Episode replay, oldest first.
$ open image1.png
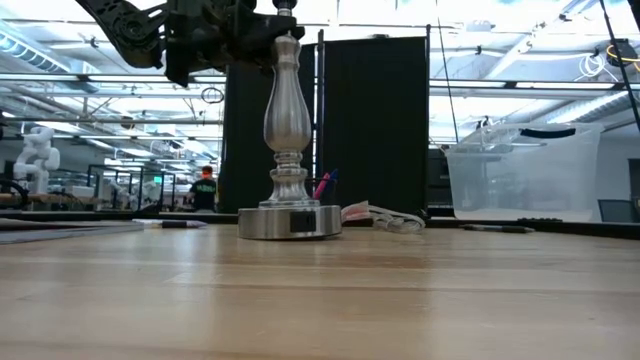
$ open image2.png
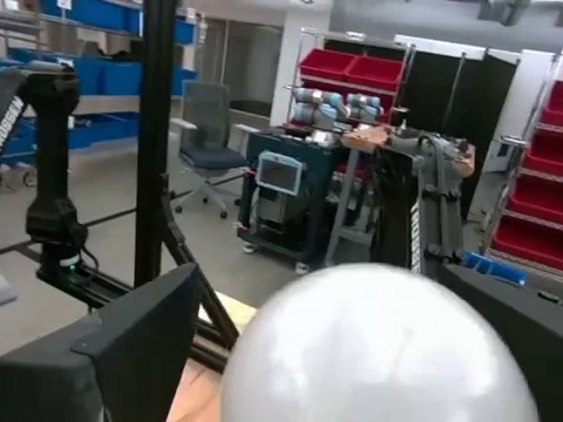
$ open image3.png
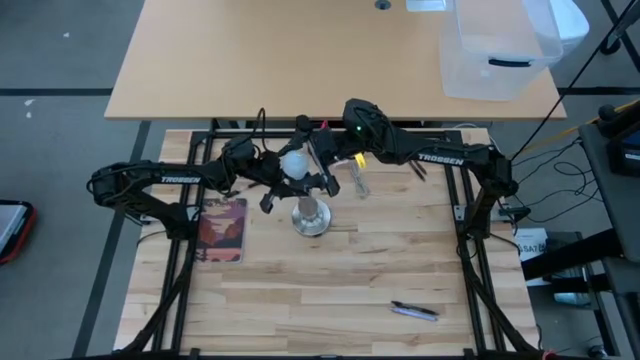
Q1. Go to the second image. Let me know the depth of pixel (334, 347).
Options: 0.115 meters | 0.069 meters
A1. 0.069 meters

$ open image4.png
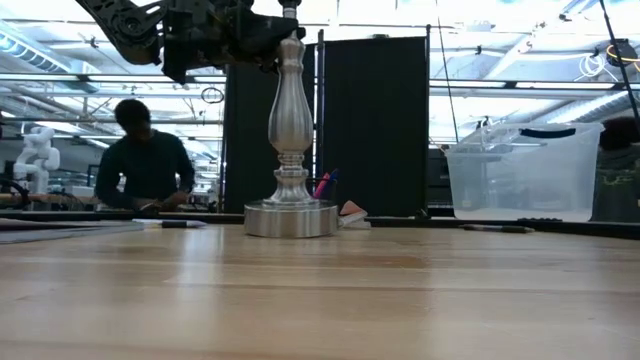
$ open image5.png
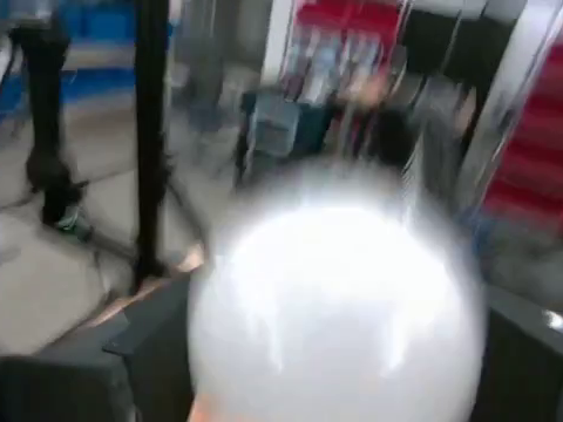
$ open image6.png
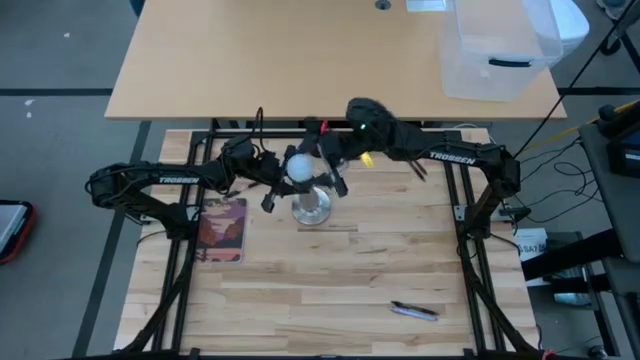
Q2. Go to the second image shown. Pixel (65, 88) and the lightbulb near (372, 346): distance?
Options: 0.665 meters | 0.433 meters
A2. 0.665 meters

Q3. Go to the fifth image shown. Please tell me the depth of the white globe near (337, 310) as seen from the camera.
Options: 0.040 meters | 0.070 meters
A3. 0.070 meters

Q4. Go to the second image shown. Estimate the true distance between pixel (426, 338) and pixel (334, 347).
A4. 0.017 meters

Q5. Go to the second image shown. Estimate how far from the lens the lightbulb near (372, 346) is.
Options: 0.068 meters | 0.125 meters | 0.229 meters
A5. 0.068 meters

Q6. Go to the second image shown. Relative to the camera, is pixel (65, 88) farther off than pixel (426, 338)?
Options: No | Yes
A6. Yes

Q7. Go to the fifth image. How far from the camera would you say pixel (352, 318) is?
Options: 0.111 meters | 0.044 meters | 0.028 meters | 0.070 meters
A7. 0.070 meters

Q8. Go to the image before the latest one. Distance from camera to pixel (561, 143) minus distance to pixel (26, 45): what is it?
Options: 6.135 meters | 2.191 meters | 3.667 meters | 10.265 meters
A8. 2.191 meters

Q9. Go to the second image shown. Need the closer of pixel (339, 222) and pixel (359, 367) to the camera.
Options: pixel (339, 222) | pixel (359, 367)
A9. pixel (359, 367)

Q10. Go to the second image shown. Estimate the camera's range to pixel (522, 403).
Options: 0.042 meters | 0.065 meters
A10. 0.065 meters

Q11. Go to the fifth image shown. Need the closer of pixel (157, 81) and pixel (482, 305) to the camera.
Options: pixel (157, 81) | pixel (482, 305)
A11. pixel (482, 305)

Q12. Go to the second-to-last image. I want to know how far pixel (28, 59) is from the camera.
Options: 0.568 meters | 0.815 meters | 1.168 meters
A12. 0.568 meters

